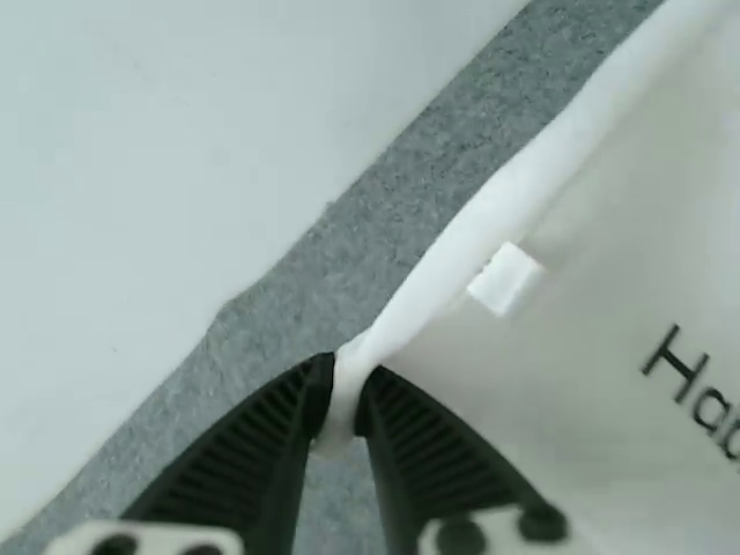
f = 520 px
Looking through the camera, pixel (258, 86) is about 0.294 m away.
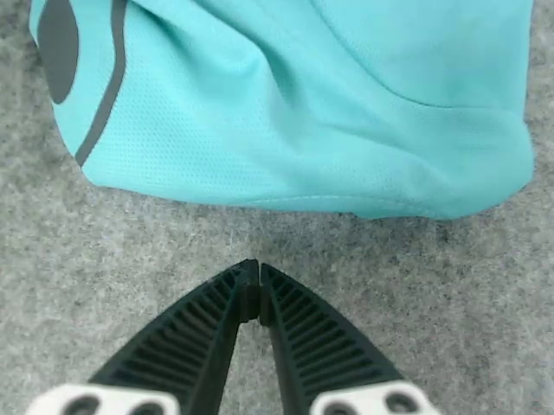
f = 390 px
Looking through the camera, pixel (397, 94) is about 0.121 m away.
